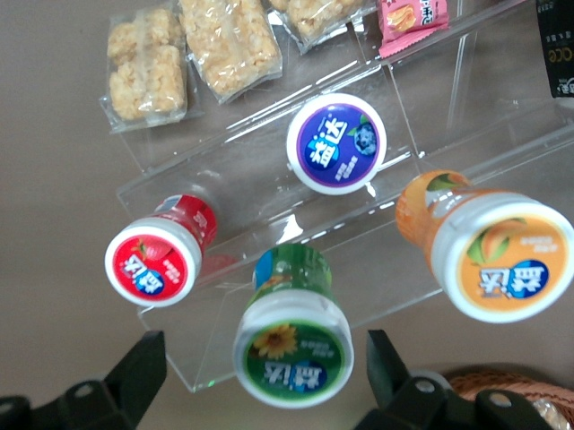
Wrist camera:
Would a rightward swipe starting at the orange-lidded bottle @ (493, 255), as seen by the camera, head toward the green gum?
no
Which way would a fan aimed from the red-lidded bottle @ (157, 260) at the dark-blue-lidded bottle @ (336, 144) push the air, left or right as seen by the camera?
right
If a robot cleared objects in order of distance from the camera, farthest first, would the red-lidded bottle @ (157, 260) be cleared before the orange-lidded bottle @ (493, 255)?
yes
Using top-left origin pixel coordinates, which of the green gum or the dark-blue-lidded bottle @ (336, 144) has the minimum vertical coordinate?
the dark-blue-lidded bottle
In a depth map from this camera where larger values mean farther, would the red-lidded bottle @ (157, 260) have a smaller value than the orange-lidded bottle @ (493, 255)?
no
